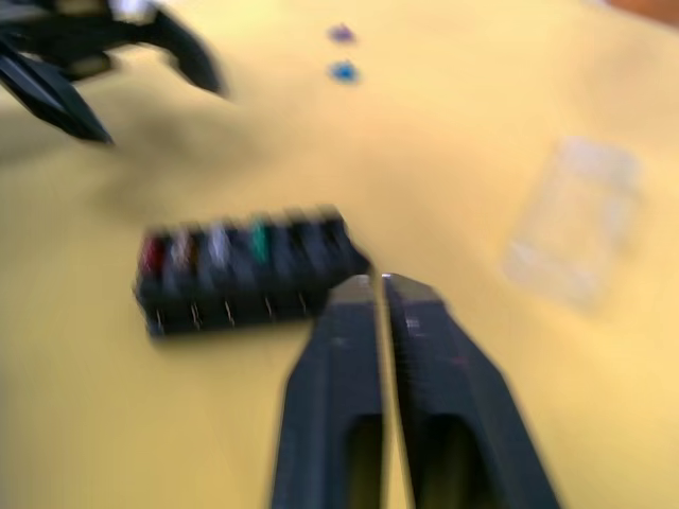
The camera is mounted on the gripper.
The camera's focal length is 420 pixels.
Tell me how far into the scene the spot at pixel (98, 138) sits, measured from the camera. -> The spot at pixel (98, 138) has a depth from the camera of 20.6 cm.
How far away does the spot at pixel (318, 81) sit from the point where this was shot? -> The depth of the spot at pixel (318, 81) is 32.7 cm.
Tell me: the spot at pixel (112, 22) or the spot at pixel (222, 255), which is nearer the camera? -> Measured from the camera, the closer of the spot at pixel (112, 22) and the spot at pixel (222, 255) is the spot at pixel (222, 255).
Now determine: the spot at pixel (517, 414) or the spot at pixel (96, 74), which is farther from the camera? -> Out of the spot at pixel (517, 414) and the spot at pixel (96, 74), the one further from the camera is the spot at pixel (96, 74).
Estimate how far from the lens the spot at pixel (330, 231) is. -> The spot at pixel (330, 231) sits 18.6 cm from the camera.
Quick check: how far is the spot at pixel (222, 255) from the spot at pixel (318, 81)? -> The spot at pixel (222, 255) and the spot at pixel (318, 81) sit about 20.5 cm from each other.
